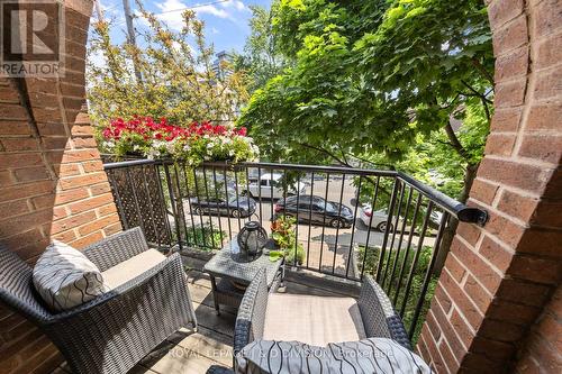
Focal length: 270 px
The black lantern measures 0.21m across.
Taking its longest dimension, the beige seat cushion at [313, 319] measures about 0.52m.
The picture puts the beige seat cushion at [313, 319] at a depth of 1.46m.
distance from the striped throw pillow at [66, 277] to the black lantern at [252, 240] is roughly 1.05m
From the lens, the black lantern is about 1.93m away.
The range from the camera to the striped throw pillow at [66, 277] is 1.23m.
